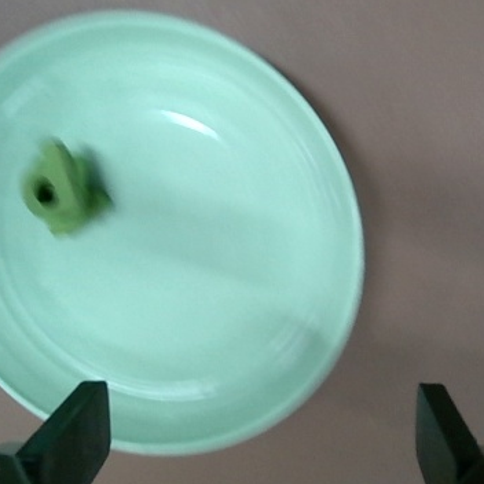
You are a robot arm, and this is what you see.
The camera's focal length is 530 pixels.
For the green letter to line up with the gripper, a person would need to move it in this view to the right.
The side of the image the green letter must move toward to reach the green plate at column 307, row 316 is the right.
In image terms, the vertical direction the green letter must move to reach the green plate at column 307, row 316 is down.
